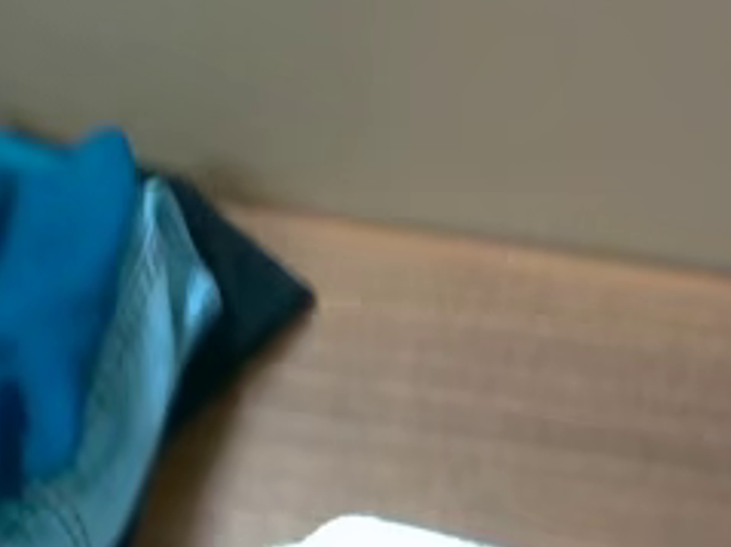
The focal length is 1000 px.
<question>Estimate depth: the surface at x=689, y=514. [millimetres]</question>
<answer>About 367 millimetres from the camera.</answer>
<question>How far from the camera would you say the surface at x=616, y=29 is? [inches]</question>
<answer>Roughly 14.4 inches.</answer>
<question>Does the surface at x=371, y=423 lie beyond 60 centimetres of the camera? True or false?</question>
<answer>false</answer>
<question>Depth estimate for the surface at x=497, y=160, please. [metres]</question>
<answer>Maybe 0.433 metres.</answer>
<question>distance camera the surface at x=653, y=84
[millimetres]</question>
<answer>Somewhere near 380 millimetres.</answer>
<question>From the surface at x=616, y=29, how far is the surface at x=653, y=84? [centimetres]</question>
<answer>I get 2.8 centimetres.</answer>
